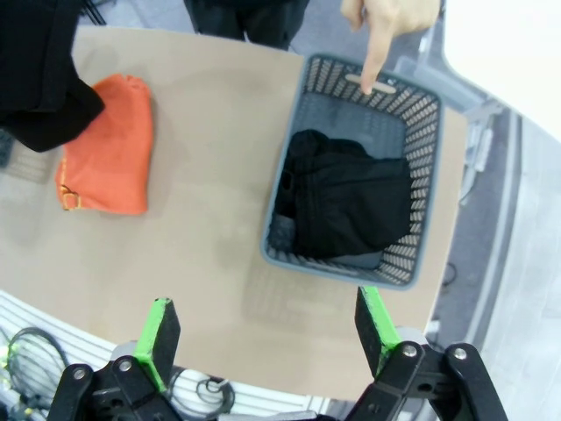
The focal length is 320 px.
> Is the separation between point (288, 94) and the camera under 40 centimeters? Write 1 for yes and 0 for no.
0
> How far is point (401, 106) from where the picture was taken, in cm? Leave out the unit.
49.6
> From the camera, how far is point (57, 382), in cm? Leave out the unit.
61.7
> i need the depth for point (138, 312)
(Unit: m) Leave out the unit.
0.507
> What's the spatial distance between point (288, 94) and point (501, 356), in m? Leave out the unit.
1.598
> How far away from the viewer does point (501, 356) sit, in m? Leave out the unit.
1.227
